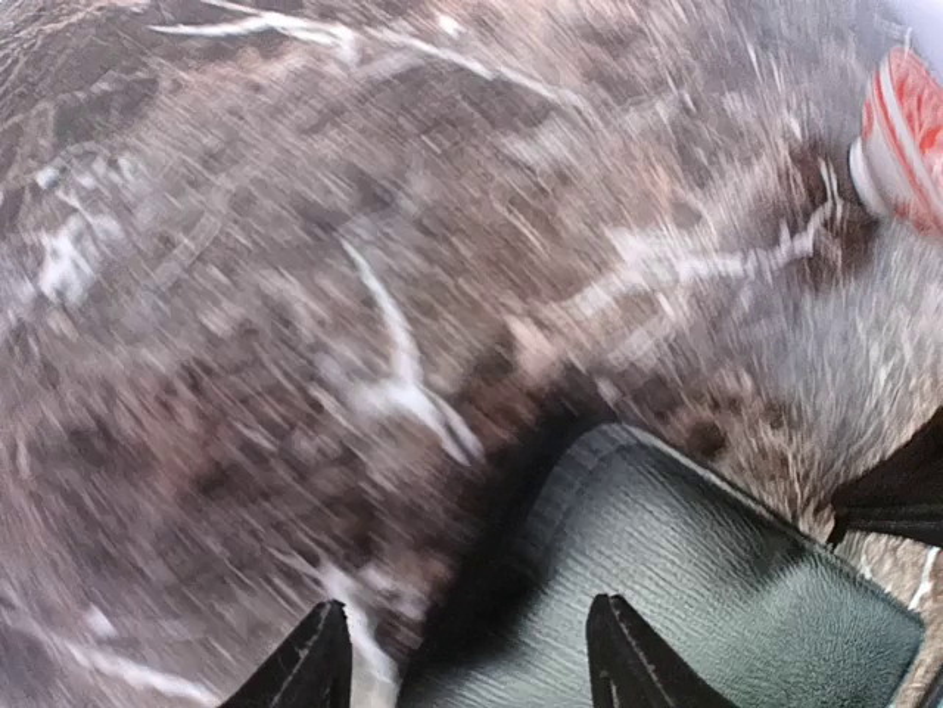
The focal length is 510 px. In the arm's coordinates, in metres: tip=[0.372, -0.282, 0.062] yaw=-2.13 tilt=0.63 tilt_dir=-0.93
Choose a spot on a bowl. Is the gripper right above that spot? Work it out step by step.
Bowl: pixel (878, 162)
Going straight down, the gripper lands at: (428, 569)
Error right in the picture ≈ 0.218 m
Error up in the picture ≈ 0.158 m
Picture right, in the arm's axes = (cos(yaw), sin(yaw)) = (cos(-2.13), sin(-2.13)) = (-0.531, -0.848)
Picture up, in the arm's axes = (-sin(yaw), cos(yaw)) = (0.848, -0.531)
Move = error right × picture right + error up × picture up = 0.218 × (-0.531, -0.848) + 0.158 × (0.848, -0.531) = (0.018, -0.269) m
Target = tip + move = (0.372, -0.282) + (0.018, -0.269) = (0.390, -0.551) m
Length of the move = √(0.018² + (-0.269)²) = 0.270 m
Lined up (within 0.02 m)? 0.270 ≥ 0.02, so no
